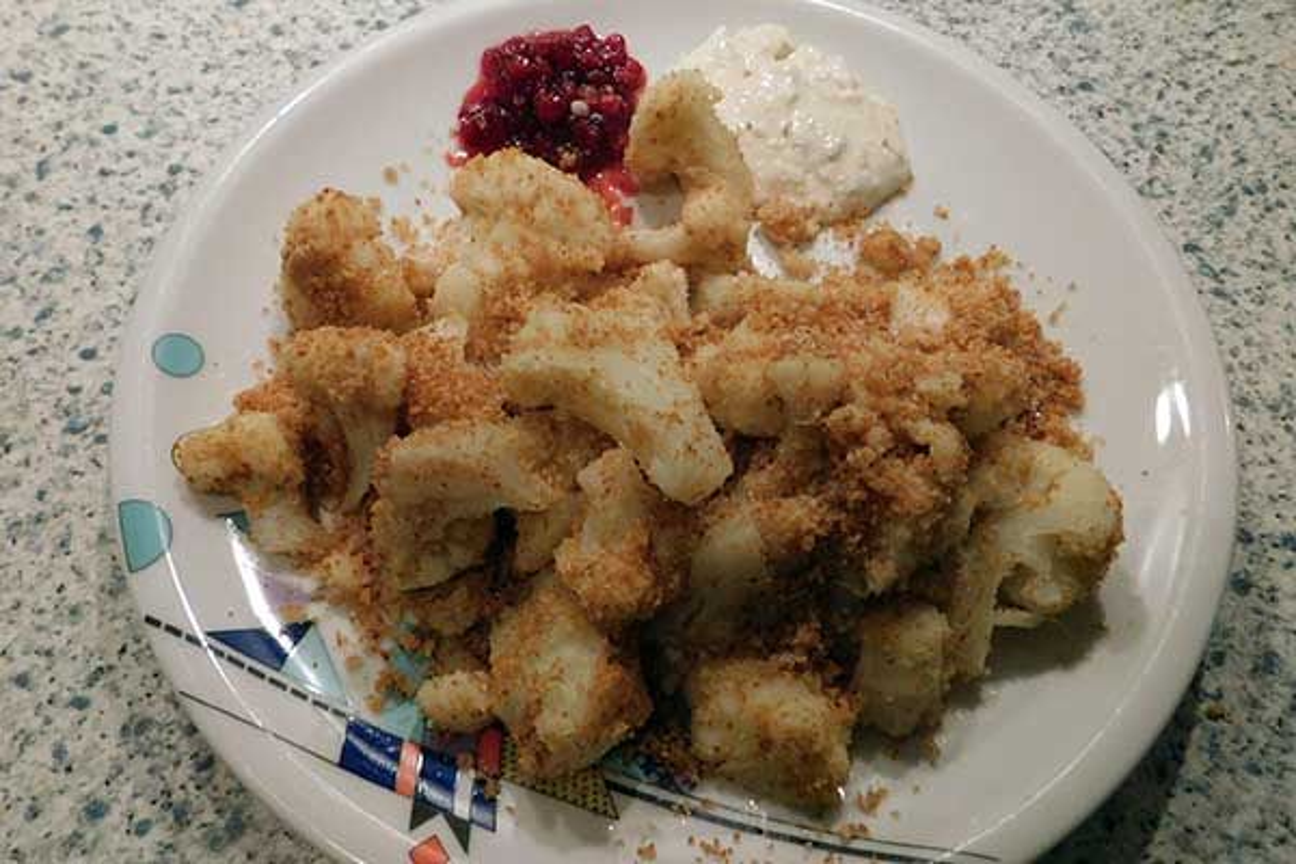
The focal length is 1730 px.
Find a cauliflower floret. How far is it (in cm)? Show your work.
Pixel: (1029, 541)
Endpoints: (960, 675), (1074, 454)
Size in the image = √((1074 − 960)² + (675 − 454)²) = 249 px
Physical size ≈ 5.4 cm
Depth = focal length × physical size / size in the image = 1730 × 5.4 / 249 = 37.5 cm
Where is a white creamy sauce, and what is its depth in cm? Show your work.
Pixel: (804, 122)
Endpoints: (709, 37), (888, 197)
Size in the image = √((888 − 709)² + (197 − 37)²) = 240 px
Physical size ≈ 6.6 cm
Depth = focal length × physical size / size in the image = 1730 × 6.6 / 240 = 47.6 cm
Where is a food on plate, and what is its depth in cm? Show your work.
Pixel: (666, 450)
Endpoints: (245, 392), (1119, 521)
Size in the image = √((1119 − 245)² + (521 − 392)²) = 883 px
Physical size ≈ 19.2 cm
Depth = focal length × physical size / size in the image = 1730 × 19.2 / 883 = 37.6 cm
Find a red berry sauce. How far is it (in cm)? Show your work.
Pixel: (556, 100)
Endpoints: (461, 106), (638, 98)
Size in the image = √((638 − 461)² + (106 − 98)²) = 177 px
Physical size ≈ 4.9 cm
Depth = focal length × physical size / size in the image = 1730 × 4.9 / 177 = 47.9 cm
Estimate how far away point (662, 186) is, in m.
0.466
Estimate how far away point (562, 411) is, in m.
0.377
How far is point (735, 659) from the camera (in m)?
0.372
